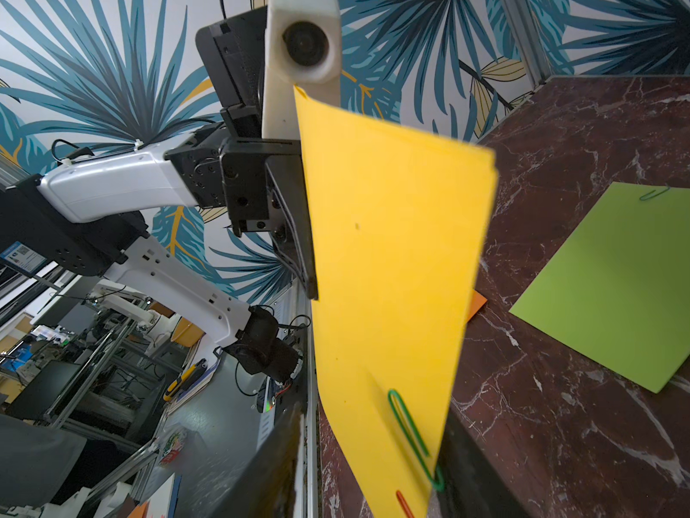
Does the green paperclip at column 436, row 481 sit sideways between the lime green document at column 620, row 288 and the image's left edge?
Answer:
yes
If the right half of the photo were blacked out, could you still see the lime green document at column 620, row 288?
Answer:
no
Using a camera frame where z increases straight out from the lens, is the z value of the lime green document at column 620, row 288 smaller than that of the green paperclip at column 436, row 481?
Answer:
no
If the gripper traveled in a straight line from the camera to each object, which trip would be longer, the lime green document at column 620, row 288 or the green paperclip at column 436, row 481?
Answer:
the lime green document
